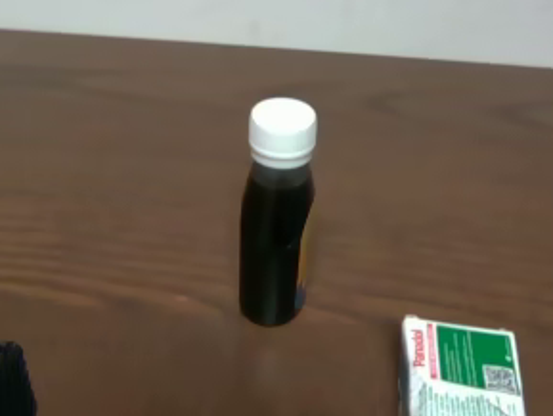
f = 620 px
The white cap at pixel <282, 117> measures 0.028 m across.
